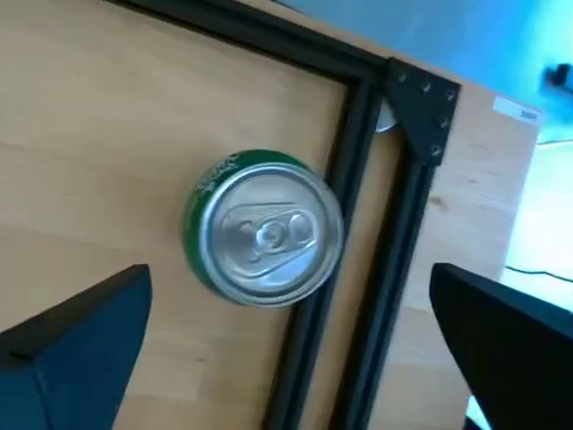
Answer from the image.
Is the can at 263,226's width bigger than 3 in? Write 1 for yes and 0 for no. 0
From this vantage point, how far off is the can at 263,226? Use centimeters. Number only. 14.5
